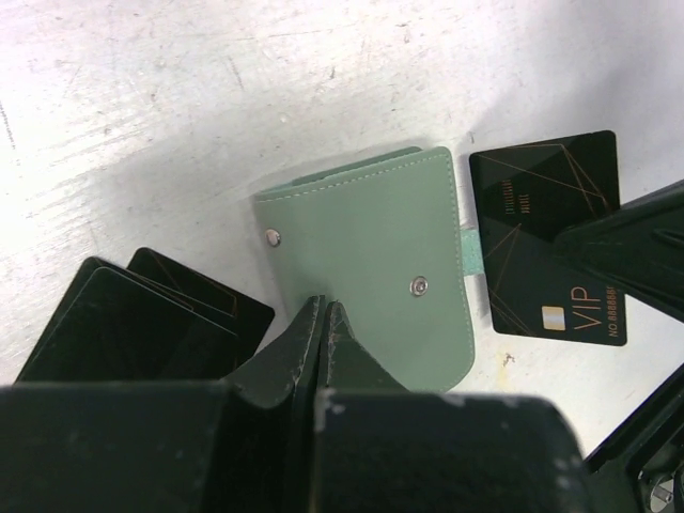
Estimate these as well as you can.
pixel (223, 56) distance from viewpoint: 0.138 m
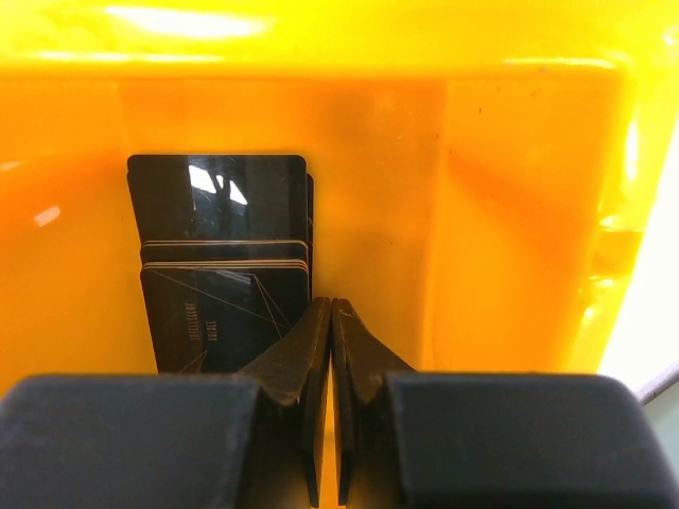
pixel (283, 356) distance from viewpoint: 0.089 m
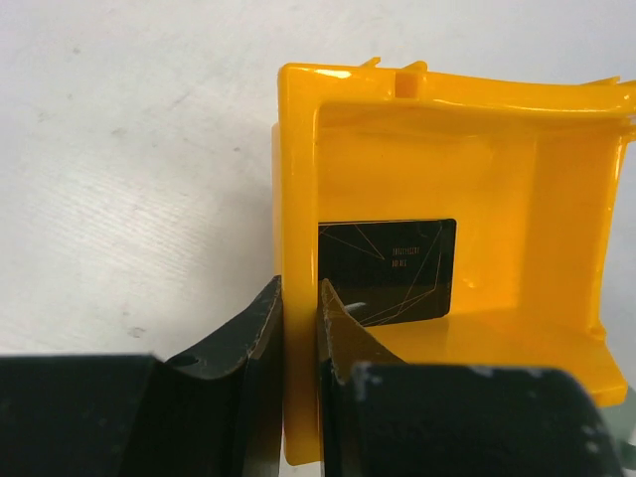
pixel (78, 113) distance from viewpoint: 0.230 m
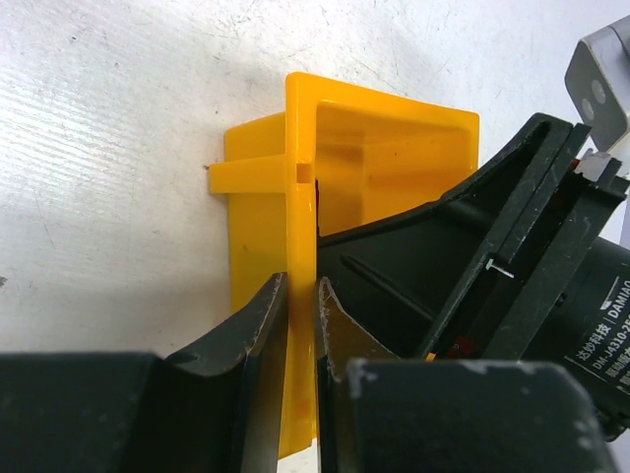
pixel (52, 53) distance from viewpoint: 0.153 m
